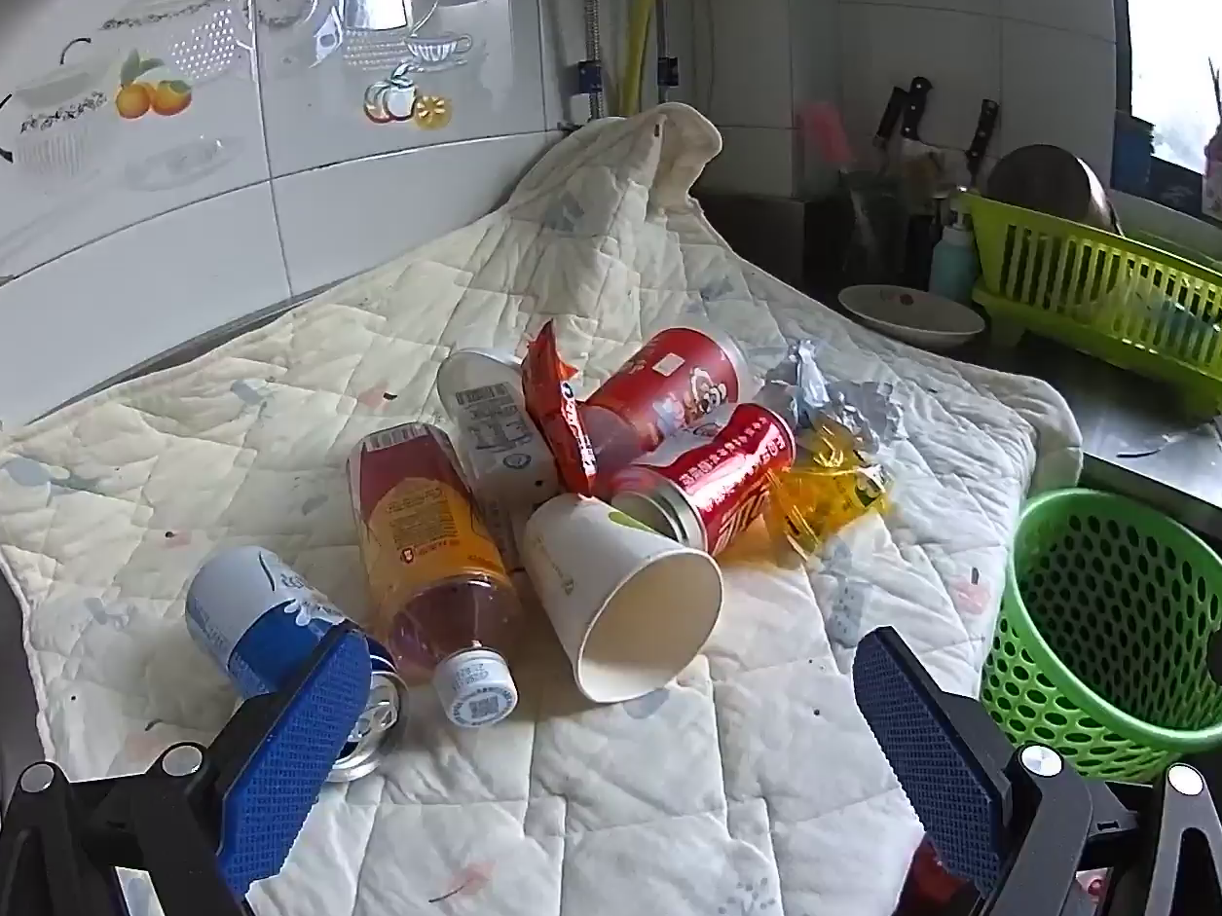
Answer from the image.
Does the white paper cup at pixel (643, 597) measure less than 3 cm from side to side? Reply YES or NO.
NO

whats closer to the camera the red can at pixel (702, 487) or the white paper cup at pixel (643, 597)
The white paper cup sits closer.

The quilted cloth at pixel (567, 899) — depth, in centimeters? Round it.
I'd estimate 17 cm.

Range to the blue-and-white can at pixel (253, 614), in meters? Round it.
Looks like 0.21 m.

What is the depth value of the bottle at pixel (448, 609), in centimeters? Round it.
The camera is 23 cm from the bottle at pixel (448, 609).

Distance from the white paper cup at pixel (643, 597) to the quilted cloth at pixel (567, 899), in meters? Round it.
They're about 0.13 m apart.

